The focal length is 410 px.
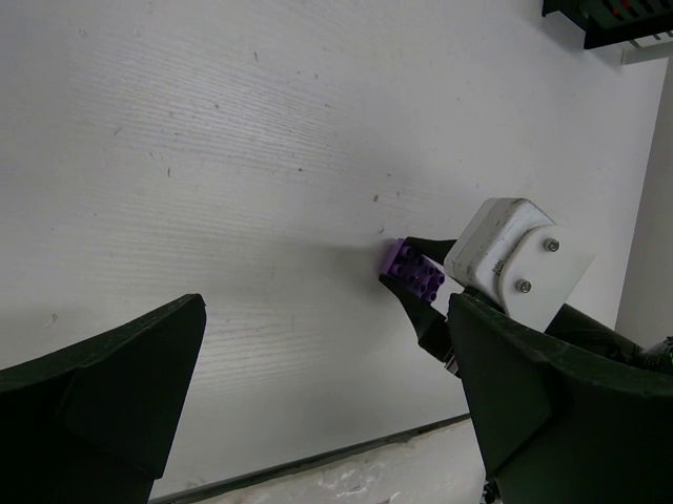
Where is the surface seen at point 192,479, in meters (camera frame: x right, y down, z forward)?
(-0.095, 0.144, 0.265)

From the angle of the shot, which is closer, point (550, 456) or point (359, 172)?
point (550, 456)

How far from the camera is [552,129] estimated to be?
0.462 metres

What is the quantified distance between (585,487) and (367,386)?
0.285 metres

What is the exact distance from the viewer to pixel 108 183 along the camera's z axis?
0.211 metres

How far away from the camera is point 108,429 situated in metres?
0.091

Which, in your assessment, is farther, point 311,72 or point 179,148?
point 311,72

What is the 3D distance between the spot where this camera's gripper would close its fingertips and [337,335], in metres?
0.175

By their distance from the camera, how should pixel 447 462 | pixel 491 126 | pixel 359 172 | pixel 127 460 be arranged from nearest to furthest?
pixel 127 460 → pixel 359 172 → pixel 491 126 → pixel 447 462

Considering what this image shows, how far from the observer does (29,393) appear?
6.9cm

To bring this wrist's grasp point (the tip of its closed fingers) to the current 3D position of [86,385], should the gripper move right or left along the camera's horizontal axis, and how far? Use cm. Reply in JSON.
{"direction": "left", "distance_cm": 4.6}

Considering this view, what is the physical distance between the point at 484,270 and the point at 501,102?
11.69 inches

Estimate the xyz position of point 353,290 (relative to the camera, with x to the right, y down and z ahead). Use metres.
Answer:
(0.011, 0.025, 0.321)

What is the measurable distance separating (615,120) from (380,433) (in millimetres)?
525

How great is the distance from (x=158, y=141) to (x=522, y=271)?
193mm

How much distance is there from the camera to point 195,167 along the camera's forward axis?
0.235 m

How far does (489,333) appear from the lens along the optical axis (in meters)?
0.110

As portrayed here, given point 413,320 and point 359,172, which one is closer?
point 413,320

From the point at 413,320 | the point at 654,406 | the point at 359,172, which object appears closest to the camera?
the point at 654,406

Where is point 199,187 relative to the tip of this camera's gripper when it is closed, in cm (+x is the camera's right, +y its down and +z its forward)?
(-7.6, -5.7, 8.9)

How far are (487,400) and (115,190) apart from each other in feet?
0.659

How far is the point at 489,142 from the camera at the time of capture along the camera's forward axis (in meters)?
0.396

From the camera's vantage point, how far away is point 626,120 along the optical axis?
579 mm

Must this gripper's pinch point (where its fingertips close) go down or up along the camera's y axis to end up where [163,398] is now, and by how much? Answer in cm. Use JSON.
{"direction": "down", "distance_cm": 2.5}

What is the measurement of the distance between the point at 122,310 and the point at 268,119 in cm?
14.2

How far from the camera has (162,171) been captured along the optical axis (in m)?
0.225

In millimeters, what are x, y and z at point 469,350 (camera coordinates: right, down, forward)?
(40, 29, 128)
